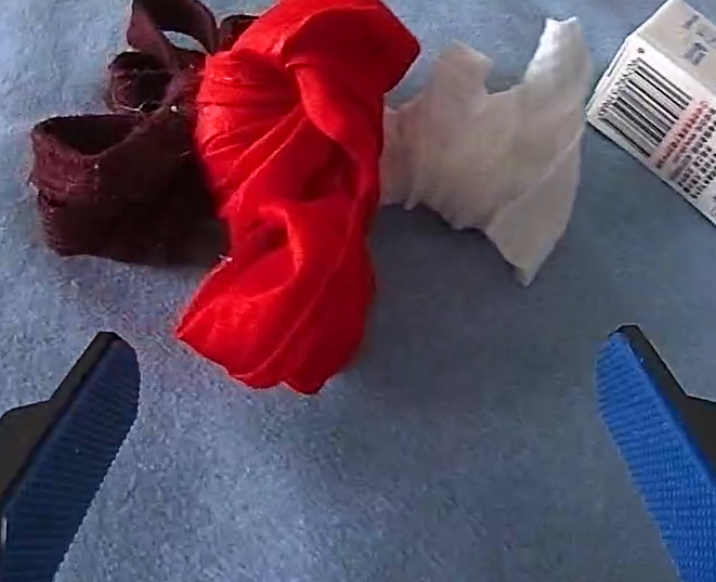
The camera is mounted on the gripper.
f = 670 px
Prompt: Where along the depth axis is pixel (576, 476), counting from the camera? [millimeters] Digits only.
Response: 146

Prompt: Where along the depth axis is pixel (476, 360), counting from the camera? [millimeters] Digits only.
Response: 158

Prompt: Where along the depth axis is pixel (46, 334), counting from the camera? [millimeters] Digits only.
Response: 140

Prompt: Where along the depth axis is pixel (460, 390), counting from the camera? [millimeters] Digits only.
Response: 153

